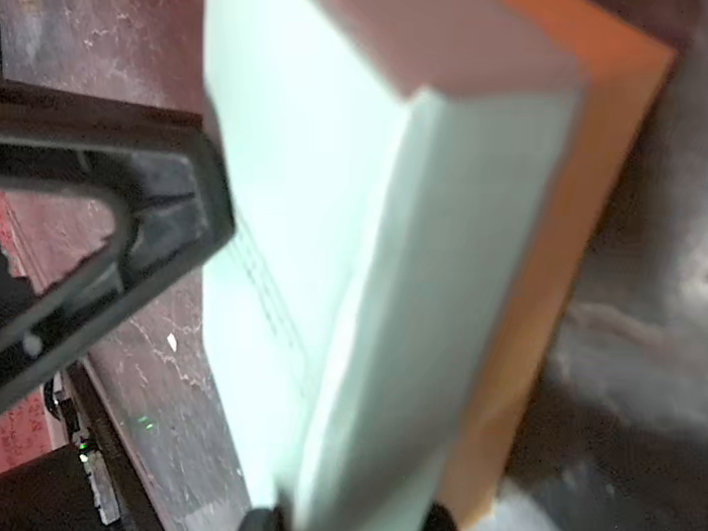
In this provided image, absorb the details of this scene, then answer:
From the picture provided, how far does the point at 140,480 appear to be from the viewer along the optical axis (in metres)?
0.374

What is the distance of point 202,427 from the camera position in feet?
0.798

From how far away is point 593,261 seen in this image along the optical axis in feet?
0.271

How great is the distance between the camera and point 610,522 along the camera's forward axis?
0.094m

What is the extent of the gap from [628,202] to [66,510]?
1.249 feet

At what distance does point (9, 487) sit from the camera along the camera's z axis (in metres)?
0.382

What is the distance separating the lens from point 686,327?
0.247 ft

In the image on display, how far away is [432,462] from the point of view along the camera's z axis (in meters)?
0.083

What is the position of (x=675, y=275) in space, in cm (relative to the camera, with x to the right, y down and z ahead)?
(3.4, 0.1, 7.4)

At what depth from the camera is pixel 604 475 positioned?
92 millimetres

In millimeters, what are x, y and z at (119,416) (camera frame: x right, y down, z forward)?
(-128, 74, 381)

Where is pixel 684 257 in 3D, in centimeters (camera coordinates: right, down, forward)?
(3.4, -0.1, 7.3)

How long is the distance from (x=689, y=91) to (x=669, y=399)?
33mm

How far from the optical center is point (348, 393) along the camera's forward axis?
0.226 feet

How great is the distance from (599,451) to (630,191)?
1.32 inches
